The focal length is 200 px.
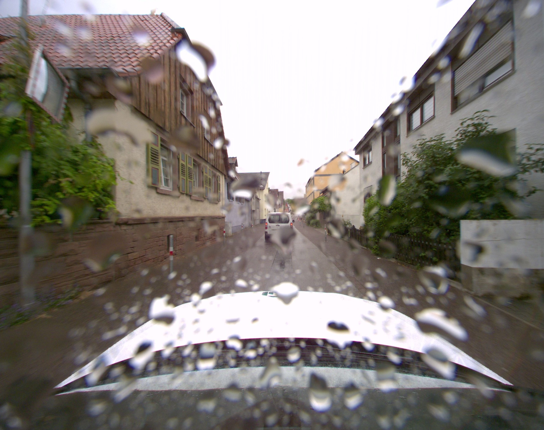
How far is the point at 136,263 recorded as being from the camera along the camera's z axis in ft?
16.2

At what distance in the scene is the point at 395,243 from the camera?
615 cm

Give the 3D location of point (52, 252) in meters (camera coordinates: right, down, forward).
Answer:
(-3.62, 0.62, 3.30)

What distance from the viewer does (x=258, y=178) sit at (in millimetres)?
42707

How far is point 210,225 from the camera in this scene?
10.2 m

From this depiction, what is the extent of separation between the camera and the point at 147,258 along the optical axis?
210 inches

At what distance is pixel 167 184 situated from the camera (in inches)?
271

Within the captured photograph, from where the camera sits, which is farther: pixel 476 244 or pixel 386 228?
pixel 386 228

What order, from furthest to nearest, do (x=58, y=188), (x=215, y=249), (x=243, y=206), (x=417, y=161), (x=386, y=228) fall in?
(x=243, y=206), (x=215, y=249), (x=386, y=228), (x=417, y=161), (x=58, y=188)

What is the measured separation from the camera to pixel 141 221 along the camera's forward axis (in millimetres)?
5044

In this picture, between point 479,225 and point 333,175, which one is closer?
point 479,225

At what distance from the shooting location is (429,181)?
4.63 m

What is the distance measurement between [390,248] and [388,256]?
0.29 meters

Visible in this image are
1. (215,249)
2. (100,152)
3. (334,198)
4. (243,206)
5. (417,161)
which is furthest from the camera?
(334,198)

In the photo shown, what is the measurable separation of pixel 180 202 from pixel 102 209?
313 cm

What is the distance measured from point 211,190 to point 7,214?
21.9ft

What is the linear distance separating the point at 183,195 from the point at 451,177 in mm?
7837

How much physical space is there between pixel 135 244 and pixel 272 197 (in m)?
59.6

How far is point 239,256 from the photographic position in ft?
25.0

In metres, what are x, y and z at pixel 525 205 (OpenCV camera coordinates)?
(5.11, -0.17, 4.16)

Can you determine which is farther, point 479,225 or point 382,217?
point 382,217

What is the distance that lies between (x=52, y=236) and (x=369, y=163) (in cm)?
1451

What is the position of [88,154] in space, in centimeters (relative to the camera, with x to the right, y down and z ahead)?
(-343, -107, 374)
